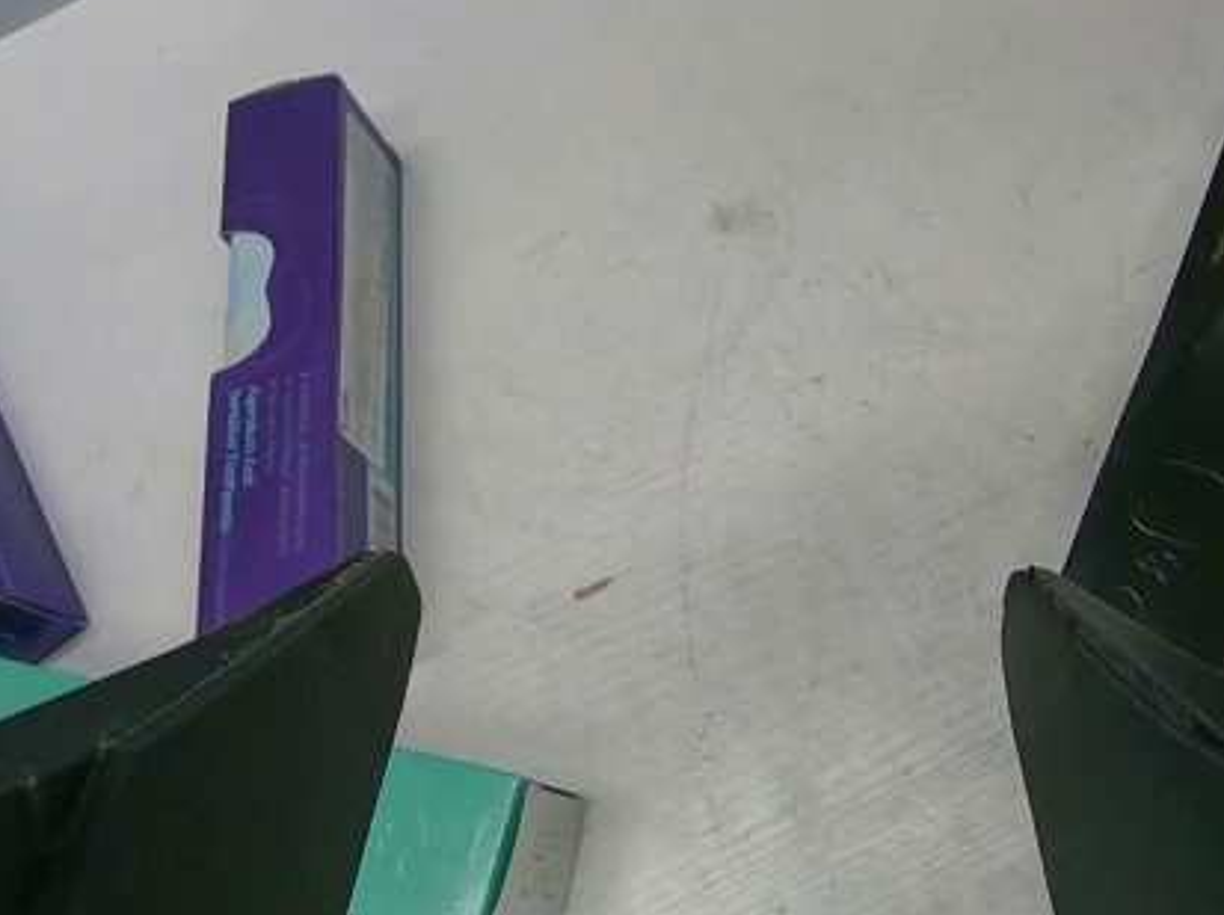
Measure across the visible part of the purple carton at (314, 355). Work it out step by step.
True size ≈ 5.2 cm
Endpoints: (226, 351), (398, 360)
Size in pixels = √((398 - 226)² + (360 - 351)²) = 172 px
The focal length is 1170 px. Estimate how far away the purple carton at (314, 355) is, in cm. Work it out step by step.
Distance from the camera = focal length × true size / size in pixels = 1170 × 5.2 / 172 = 35.4 cm
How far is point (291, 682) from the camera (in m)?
0.112
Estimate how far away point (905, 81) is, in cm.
38.7
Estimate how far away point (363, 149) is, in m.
0.383
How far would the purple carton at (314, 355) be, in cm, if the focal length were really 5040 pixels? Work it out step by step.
Distance from the camera = focal length × true size / size in pixels = 5040 × 5.2 / 172 = 152.4 cm
